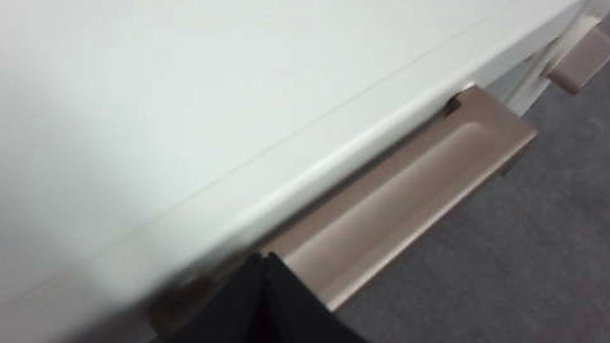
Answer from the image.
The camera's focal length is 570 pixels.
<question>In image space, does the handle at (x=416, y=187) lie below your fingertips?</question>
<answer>No</answer>
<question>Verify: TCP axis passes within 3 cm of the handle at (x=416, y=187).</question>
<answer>No</answer>
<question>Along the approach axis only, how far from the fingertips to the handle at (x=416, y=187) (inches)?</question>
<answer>1.9 in</answer>
